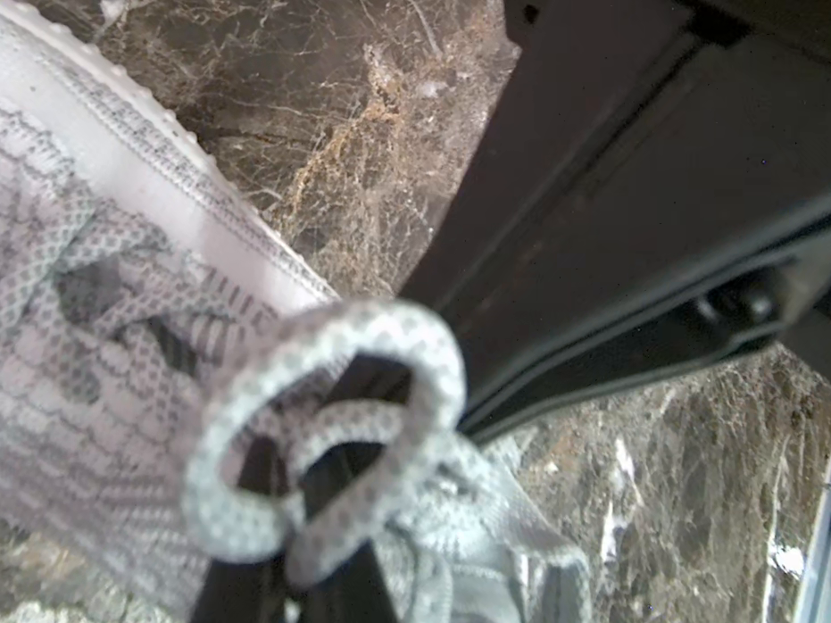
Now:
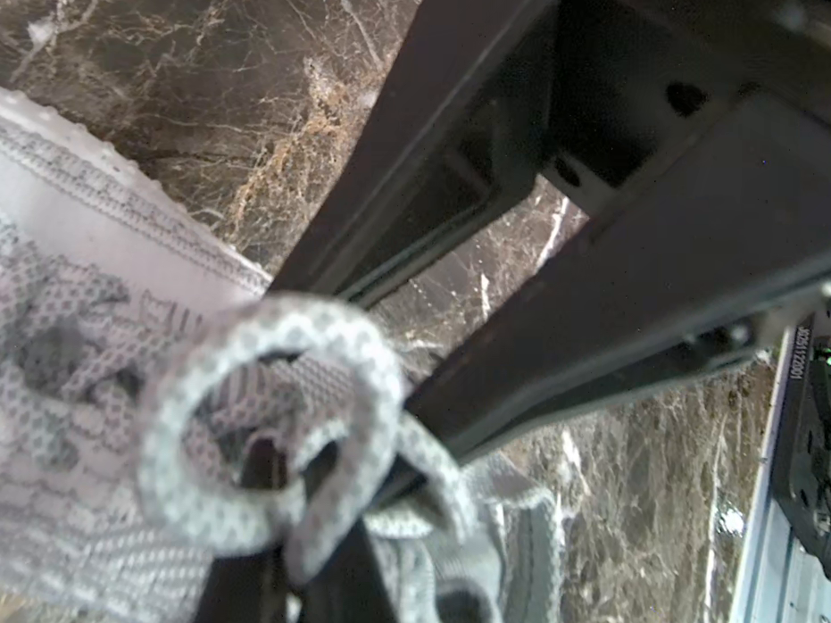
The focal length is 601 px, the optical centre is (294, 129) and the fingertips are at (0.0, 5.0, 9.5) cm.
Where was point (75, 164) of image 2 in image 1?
[137, 120]
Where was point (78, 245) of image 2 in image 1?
[130, 195]
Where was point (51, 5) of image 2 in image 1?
out of view
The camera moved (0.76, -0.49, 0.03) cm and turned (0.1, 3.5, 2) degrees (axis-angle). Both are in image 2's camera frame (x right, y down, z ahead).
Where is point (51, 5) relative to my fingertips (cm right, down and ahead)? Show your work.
In image 1: out of view, so can't triangulate
Depth by eye ≈ 17.3 cm
Right of the camera ≈ -7.0 cm
Down from the camera ≈ -3.3 cm
Offset = (right, down, depth) − fingertips = (-7.0, -3.3, 17.3) − (0.0, 5.0, 9.5) = (-7.0, -8.3, 7.8) cm
Between the fingers? no
